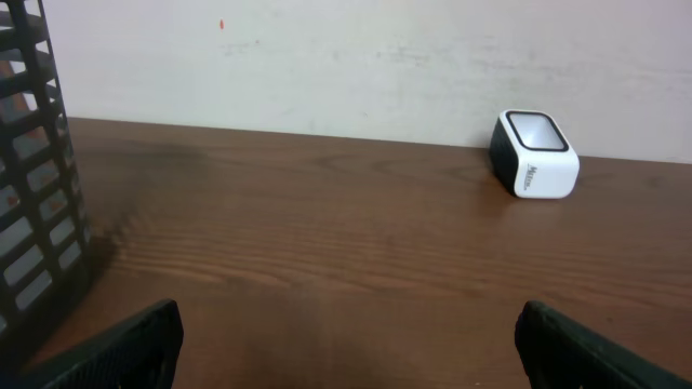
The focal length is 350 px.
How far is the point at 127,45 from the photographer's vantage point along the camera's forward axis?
0.541m

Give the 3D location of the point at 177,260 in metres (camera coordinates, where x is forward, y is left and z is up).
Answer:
(0.339, 0.165, -0.064)

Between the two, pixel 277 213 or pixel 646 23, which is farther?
pixel 646 23

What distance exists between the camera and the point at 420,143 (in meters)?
0.616

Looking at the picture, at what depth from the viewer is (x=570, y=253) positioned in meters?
0.390

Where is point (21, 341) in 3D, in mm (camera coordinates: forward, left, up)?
(235, 221, -99)

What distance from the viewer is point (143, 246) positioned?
1.154 ft

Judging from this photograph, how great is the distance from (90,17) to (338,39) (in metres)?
0.375

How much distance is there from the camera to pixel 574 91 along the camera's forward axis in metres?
0.562

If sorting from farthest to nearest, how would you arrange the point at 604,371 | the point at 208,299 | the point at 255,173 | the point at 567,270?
the point at 255,173, the point at 567,270, the point at 208,299, the point at 604,371

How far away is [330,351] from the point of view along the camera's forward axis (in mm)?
268

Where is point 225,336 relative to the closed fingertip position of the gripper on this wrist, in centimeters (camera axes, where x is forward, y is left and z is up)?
(17.8, 9.5, -7.7)

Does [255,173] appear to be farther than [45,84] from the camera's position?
Yes

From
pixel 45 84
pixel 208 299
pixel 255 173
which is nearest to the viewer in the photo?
pixel 45 84

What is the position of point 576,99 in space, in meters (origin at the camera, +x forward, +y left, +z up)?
(0.569, -0.374, 0.156)

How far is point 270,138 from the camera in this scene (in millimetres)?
594

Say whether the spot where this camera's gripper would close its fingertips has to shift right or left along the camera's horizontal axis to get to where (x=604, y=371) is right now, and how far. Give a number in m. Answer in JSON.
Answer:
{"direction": "right", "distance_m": 0.048}

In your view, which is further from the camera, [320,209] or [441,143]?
[441,143]

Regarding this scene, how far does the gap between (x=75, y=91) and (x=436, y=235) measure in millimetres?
624

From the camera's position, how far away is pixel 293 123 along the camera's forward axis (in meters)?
0.600

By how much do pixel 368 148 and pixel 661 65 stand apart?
0.472m

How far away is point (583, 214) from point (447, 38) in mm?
313

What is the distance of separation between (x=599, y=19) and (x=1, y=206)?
694mm

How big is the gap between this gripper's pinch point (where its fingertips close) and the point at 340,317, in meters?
0.212

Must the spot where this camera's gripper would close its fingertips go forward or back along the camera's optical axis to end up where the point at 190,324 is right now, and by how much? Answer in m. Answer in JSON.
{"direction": "forward", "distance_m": 0.185}

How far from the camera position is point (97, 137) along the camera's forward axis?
0.553m

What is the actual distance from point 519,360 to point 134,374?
0.925ft
